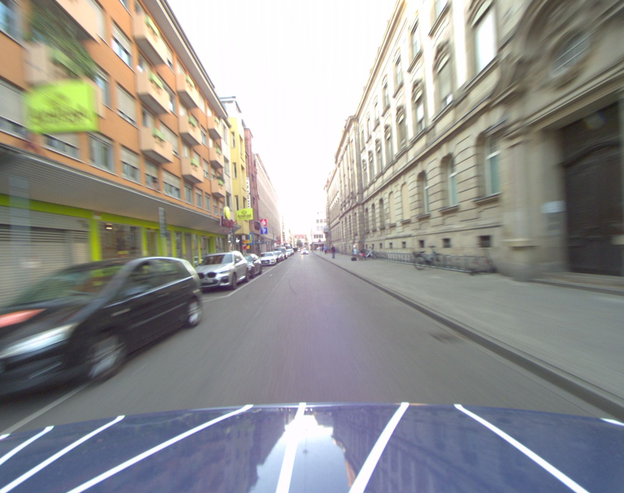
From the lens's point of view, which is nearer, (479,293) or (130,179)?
(479,293)

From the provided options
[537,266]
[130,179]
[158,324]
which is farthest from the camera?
[130,179]

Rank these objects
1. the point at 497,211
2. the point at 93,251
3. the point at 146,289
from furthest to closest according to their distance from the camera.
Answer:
the point at 497,211, the point at 93,251, the point at 146,289

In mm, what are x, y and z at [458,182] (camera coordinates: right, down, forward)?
(7002, -3073, 14876)

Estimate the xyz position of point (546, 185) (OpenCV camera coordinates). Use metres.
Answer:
(6.50, -1.69, 8.68)

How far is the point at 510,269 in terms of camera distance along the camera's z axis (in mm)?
10393

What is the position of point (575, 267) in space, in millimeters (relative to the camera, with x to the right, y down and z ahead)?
(7139, 572, 8456)

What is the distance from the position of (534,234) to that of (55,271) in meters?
14.7

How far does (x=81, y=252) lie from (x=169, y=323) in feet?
25.6

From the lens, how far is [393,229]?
26116 mm

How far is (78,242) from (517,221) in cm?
1454

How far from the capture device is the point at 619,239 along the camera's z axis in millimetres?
7225

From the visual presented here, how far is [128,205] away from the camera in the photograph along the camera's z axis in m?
11.7

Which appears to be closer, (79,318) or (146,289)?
(79,318)

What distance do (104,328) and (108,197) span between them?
8331 millimetres

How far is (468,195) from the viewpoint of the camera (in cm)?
1405

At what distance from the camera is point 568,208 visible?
8.60 meters

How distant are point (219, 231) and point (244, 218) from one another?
4387 millimetres

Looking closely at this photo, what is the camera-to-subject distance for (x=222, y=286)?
468 inches

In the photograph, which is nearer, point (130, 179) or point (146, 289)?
point (146, 289)

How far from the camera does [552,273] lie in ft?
28.4

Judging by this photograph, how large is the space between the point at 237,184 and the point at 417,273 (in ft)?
82.7

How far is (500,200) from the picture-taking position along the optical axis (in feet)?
38.3
